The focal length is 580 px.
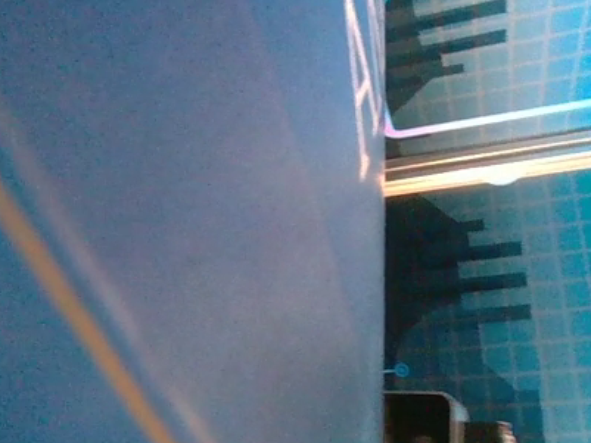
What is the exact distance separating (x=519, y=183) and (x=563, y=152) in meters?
0.069

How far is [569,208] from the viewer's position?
735 mm

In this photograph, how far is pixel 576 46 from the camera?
59.2 cm

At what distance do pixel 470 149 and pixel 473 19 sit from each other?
0.237 metres

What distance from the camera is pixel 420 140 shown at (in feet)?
2.499

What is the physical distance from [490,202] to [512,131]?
0.324ft

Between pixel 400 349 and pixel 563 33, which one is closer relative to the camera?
pixel 563 33

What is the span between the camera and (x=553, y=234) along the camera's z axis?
0.730 m

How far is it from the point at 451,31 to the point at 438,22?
0.064 ft

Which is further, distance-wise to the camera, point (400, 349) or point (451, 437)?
point (400, 349)

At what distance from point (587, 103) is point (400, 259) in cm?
30.5

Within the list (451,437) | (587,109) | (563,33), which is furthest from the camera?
(587,109)

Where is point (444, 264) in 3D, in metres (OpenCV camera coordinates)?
(0.202, 0.058, 0.765)

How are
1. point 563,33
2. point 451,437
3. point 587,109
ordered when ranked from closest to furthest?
point 451,437 < point 563,33 < point 587,109

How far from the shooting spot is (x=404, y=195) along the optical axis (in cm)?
82.0

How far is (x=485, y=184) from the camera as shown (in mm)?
784

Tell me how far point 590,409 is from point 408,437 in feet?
1.763

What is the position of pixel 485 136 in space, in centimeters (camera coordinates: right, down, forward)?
(25.0, -11.2, 74.8)

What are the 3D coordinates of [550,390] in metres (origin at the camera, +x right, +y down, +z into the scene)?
(0.311, 0.206, 0.665)

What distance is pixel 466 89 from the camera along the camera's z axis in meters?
0.660

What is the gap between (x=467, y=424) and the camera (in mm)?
219

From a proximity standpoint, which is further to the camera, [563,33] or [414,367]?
[414,367]

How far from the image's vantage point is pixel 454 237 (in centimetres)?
77.4
